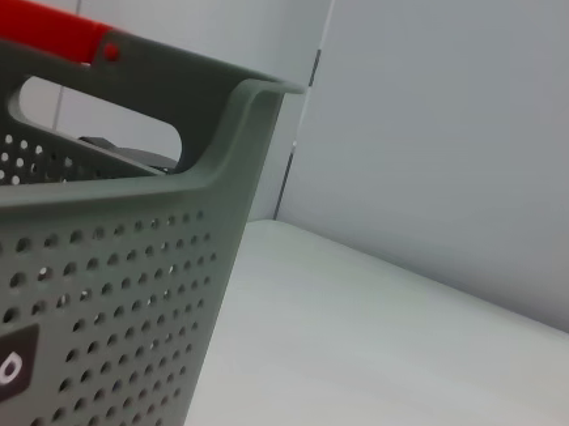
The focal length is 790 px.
The surface at 396,360 lies at roughly 62 cm from the camera.
The surface at 89,293 lies at roughly 25 cm from the camera.
The surface at 448,370 lies at roughly 62 cm from the camera.
The surface at 413,81 lies at roughly 88 cm from the camera.
The surface at 542,154 lies at roughly 83 cm from the camera.
The surface at 202,297 lies at roughly 33 cm from the camera.
As far as I can tell, the surface at 88,275 is 25 cm from the camera.
